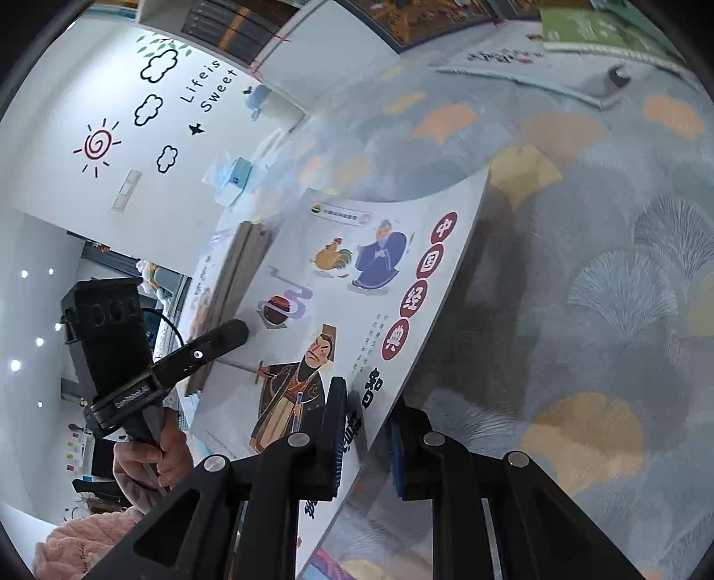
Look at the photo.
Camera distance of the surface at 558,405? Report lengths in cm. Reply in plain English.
Looks like 8.8 cm.
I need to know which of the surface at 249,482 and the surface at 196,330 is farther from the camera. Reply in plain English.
The surface at 196,330, it's more distant.
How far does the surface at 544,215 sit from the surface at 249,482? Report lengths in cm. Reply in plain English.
It comes to 16.7 cm.
